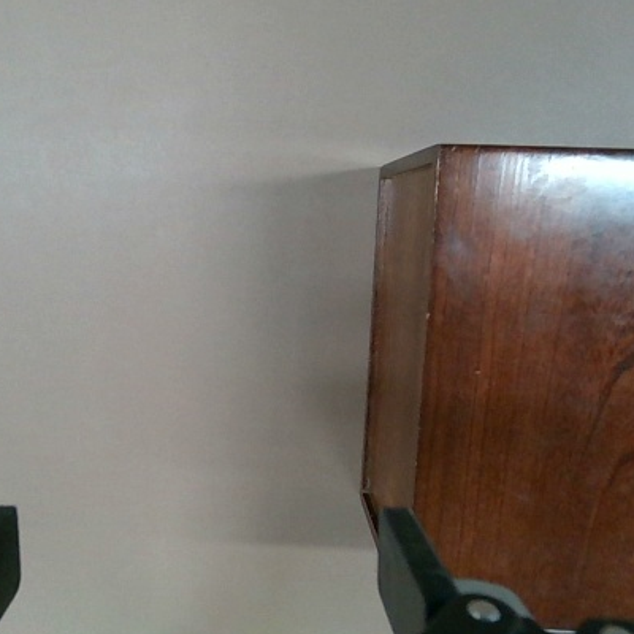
So is the box at column 565, row 398 left of the fingers, or right of them?
A) left B) right
Answer: B) right
Is the box at column 565, row 398 beyond where the jaws end up after a 200 mm advance along their pointing direction?
A) No B) Yes
Answer: B) Yes
